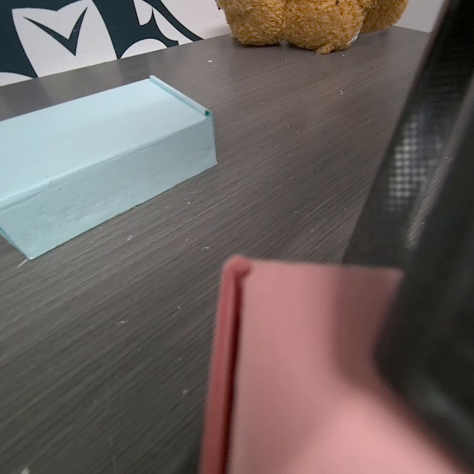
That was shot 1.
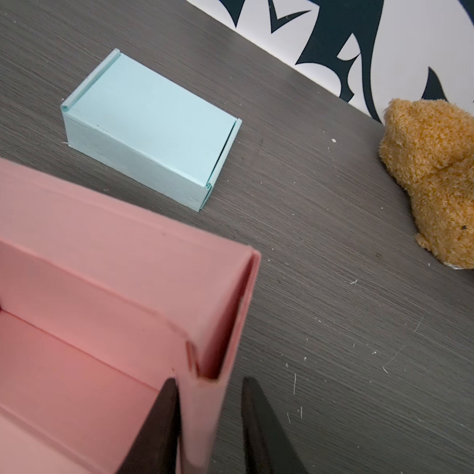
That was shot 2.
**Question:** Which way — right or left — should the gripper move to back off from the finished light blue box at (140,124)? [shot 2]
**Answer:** Right.

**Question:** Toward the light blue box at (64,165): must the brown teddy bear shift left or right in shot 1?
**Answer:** Left.

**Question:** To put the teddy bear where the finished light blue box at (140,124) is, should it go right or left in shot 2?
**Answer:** Left.

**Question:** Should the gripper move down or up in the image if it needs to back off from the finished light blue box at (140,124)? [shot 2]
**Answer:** Down.

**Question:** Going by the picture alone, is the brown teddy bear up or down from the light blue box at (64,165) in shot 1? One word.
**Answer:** Up.

